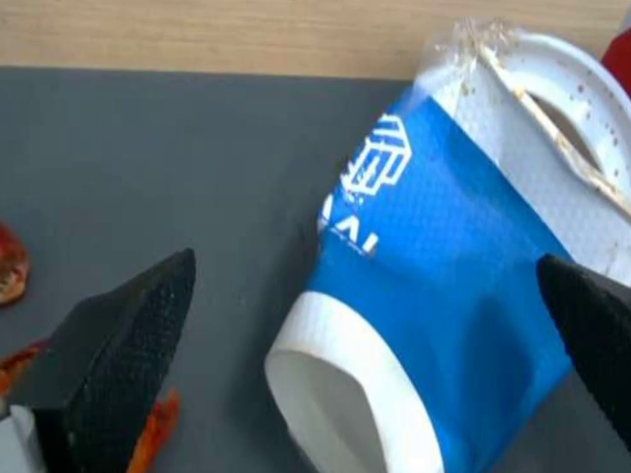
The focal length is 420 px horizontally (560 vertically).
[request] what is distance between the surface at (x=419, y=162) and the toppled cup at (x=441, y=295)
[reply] About 3.8 cm
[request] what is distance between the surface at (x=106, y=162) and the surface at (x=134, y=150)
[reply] About 1.4 cm
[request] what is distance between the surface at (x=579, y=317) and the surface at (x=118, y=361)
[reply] About 10.6 cm
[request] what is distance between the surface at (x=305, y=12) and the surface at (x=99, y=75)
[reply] About 14.9 cm
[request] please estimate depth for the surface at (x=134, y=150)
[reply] About 21.5 cm
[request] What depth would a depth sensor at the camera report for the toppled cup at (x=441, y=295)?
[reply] About 12.9 cm
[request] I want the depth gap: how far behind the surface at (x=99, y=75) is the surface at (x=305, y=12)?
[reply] About 7.1 cm
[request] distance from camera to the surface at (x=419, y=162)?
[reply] About 14.6 cm
